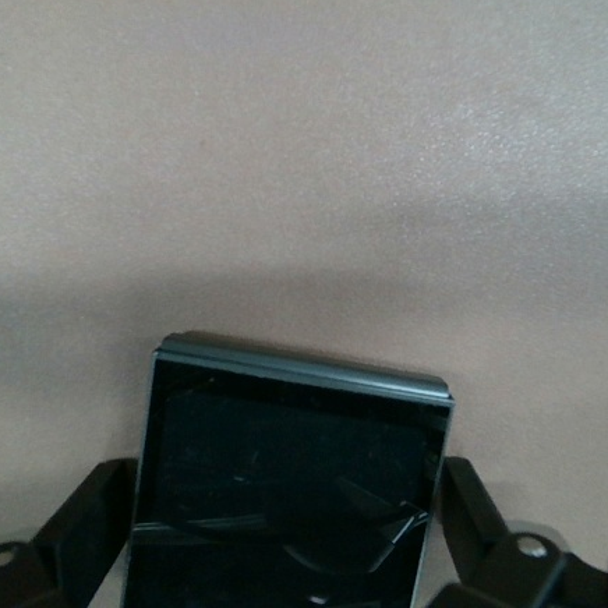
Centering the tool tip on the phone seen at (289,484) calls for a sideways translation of 3 mm to the right.
